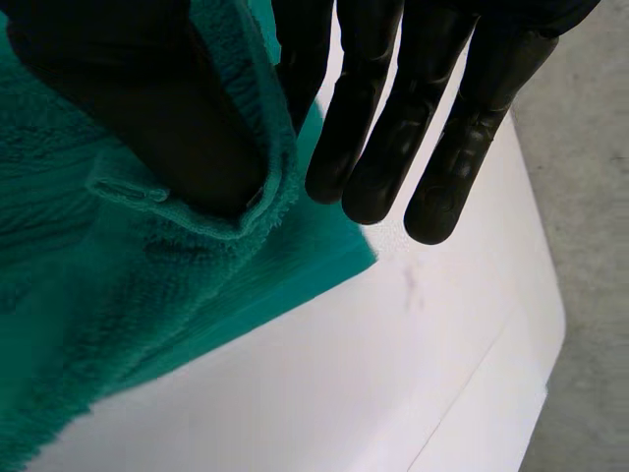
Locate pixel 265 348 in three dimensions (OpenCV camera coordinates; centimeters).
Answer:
(-2.3, 5.9, 19.8)

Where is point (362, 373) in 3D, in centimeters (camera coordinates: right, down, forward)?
(3.2, 8.9, 24.5)

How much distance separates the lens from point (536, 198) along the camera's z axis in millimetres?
579

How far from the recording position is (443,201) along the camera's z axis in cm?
11.1

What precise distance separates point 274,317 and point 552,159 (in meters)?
0.524

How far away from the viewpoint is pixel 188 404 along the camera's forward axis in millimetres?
166

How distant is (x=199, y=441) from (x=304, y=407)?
6.2cm

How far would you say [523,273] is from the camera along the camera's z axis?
0.487 m

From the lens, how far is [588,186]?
531 millimetres

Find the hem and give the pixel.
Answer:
[195, 214]

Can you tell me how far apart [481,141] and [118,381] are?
154 millimetres

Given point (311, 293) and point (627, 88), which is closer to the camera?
point (311, 293)

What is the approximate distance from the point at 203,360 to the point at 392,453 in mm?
155

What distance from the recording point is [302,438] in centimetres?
20.4

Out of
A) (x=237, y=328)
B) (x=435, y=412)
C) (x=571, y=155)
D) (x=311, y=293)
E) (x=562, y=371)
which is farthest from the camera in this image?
(x=562, y=371)

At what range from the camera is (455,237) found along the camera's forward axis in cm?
36.6

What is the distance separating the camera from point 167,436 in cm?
15.8

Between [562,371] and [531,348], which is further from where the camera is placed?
[562,371]
